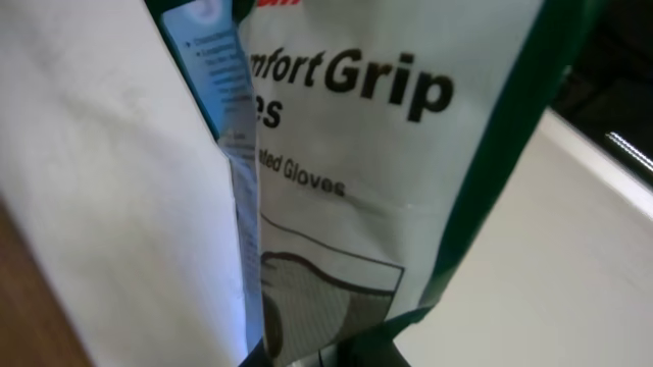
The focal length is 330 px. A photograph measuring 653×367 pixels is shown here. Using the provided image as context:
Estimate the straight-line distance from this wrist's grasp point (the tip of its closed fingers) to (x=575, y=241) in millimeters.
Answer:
166

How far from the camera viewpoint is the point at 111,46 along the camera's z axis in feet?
0.99

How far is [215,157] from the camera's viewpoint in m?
0.26

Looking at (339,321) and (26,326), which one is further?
(26,326)

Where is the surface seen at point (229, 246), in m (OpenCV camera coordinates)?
(-0.070, 0.047, 0.246)

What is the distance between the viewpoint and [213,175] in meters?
0.26

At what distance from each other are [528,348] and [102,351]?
31.4 cm

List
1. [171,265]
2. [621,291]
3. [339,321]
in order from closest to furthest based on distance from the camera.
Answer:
[339,321] → [621,291] → [171,265]

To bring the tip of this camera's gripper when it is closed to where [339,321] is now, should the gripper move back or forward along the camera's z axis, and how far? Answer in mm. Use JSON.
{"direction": "back", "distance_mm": 26}

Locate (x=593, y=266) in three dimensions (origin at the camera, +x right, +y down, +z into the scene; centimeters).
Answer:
(14.7, 4.6, 17.8)

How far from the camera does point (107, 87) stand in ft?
0.98

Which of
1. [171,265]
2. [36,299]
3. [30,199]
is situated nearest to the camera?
[171,265]

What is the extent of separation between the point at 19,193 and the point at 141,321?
0.19m

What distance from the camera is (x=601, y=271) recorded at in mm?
177

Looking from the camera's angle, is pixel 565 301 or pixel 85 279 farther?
pixel 85 279

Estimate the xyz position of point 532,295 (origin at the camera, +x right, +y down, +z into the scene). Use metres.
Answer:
(0.115, 0.062, 0.181)

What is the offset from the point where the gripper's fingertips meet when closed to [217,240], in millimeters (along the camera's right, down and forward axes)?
(-79, 8, 154)

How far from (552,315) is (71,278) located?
36.4cm

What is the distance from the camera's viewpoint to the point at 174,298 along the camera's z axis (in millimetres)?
255

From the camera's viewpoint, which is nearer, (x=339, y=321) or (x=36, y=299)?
(x=339, y=321)

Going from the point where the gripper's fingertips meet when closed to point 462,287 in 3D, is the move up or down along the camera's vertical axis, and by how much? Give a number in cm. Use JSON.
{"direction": "down", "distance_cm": 2.7}

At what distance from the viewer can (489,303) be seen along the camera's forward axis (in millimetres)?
186

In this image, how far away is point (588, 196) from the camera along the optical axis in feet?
0.60

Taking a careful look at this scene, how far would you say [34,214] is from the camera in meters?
0.31

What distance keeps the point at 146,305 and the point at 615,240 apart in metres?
0.32

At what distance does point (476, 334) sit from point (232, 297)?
16.4cm
